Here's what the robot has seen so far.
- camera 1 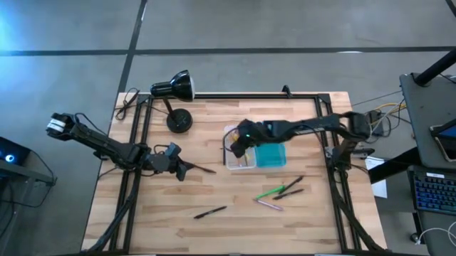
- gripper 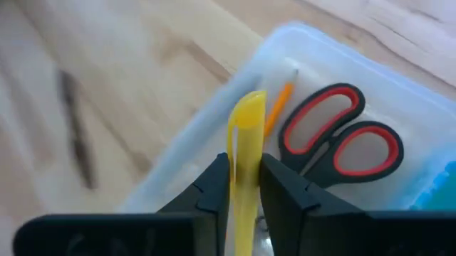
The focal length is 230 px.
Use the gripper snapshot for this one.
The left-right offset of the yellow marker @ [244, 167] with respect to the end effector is three millimetres to the left.
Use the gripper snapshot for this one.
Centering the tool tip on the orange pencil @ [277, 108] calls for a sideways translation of twenty-nine millimetres to the right.
